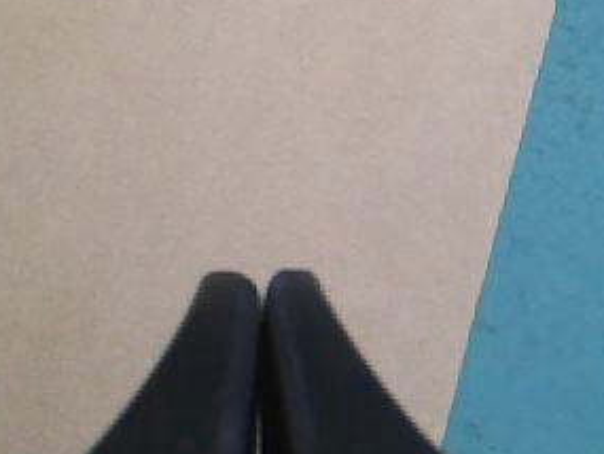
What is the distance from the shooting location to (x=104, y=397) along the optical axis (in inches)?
11.71

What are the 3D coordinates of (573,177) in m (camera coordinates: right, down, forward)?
(0.084, -0.016, 0.332)

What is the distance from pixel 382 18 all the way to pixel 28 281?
0.445 ft

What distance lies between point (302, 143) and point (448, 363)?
0.077 m

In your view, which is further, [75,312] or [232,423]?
[75,312]

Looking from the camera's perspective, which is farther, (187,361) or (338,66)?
(338,66)

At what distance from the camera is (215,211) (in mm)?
312

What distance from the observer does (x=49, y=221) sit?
303mm

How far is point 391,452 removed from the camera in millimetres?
86

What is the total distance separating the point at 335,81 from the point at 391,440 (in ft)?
0.803

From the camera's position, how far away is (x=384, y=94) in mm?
326

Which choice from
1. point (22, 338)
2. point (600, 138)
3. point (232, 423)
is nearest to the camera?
point (232, 423)

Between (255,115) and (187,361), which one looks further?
(255,115)

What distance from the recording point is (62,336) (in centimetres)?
29.8

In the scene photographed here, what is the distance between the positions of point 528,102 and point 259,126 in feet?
0.283

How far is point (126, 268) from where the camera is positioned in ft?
0.999

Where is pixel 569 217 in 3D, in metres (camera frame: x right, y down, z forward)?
(0.081, -0.004, 0.330)

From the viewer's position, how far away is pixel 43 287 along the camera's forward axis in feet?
0.983

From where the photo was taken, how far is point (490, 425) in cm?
31.5

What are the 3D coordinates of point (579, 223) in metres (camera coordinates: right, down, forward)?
(0.085, -0.002, 0.330)

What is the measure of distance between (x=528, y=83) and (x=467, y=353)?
0.087 meters

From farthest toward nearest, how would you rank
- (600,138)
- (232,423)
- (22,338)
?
(600,138), (22,338), (232,423)

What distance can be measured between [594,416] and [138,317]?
0.441ft
